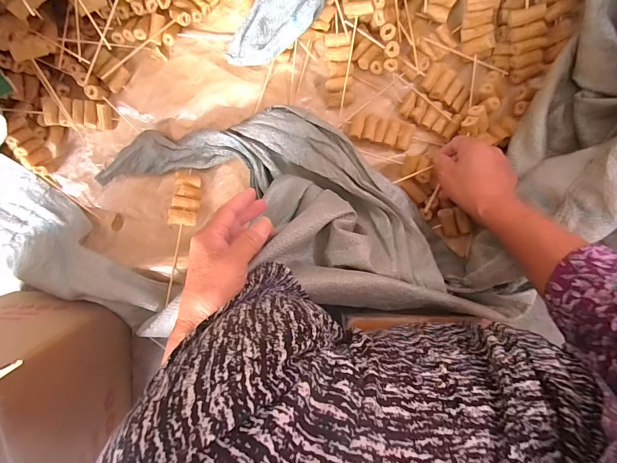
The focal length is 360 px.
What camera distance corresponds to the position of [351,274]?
407 millimetres

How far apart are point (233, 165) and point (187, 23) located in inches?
8.27

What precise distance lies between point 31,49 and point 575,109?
0.684 meters

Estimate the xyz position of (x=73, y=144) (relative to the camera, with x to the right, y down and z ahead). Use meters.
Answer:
(-0.375, -0.138, 0.551)

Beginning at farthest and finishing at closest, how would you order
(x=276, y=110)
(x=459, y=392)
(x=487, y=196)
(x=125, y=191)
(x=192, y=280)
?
1. (x=125, y=191)
2. (x=276, y=110)
3. (x=487, y=196)
4. (x=192, y=280)
5. (x=459, y=392)

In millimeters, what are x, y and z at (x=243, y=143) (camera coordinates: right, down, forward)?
(-95, -127, 510)

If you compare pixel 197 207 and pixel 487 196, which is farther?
pixel 197 207

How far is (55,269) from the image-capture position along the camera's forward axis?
490 millimetres

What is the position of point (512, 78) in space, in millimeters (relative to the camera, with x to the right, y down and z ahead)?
(288, -216, 524)

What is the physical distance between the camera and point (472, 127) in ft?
1.621

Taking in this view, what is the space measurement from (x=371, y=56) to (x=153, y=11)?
31.9 cm

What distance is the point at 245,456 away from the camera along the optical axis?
130 mm

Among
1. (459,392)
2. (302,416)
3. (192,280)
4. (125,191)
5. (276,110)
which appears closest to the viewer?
(302,416)

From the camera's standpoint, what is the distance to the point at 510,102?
542 mm

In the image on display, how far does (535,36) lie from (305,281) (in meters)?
0.447

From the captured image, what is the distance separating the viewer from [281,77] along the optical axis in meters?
0.539

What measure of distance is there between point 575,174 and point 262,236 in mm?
360

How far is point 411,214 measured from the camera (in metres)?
0.490

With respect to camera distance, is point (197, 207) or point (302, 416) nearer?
point (302, 416)

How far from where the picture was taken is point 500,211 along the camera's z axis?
391 mm

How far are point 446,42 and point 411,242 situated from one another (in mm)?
293

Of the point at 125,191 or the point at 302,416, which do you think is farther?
the point at 125,191

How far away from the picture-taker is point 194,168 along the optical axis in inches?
21.05
